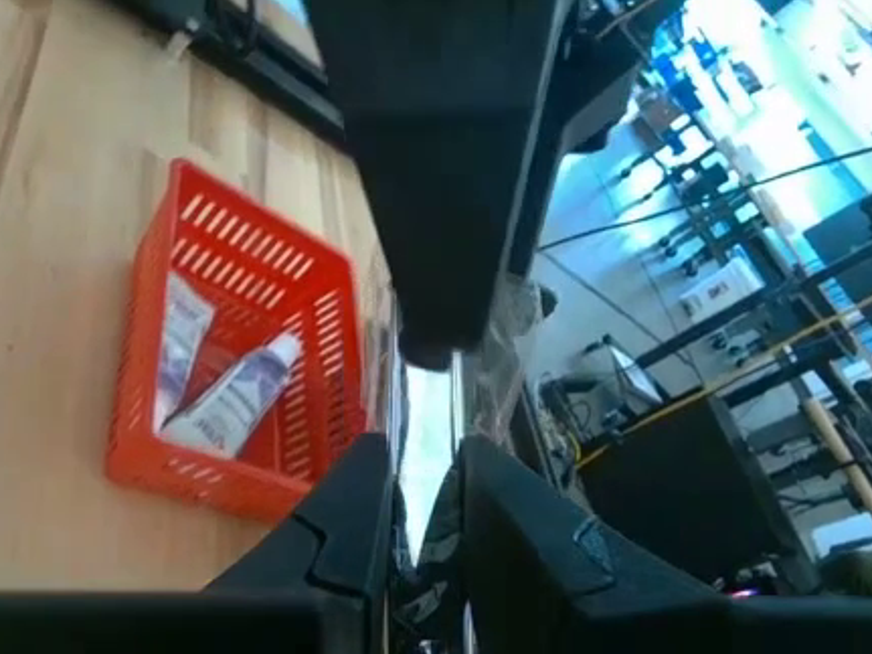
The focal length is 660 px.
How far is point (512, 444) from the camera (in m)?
0.52
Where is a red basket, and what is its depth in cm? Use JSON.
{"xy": [266, 272], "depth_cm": 35.9}
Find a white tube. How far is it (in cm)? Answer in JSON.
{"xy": [211, 426], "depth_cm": 29.7}
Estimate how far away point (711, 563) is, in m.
2.27
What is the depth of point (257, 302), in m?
0.37
